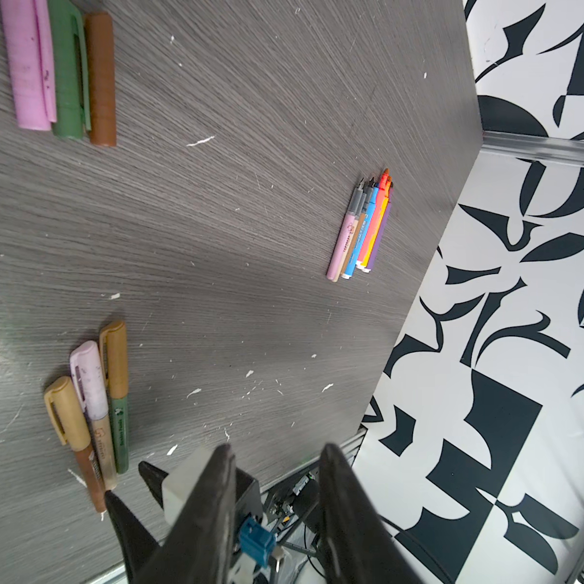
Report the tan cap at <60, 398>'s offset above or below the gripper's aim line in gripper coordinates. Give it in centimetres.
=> down 7.0
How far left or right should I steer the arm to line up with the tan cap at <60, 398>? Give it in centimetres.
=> left 13.6
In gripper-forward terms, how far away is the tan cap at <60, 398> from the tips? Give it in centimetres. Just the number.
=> 9.3
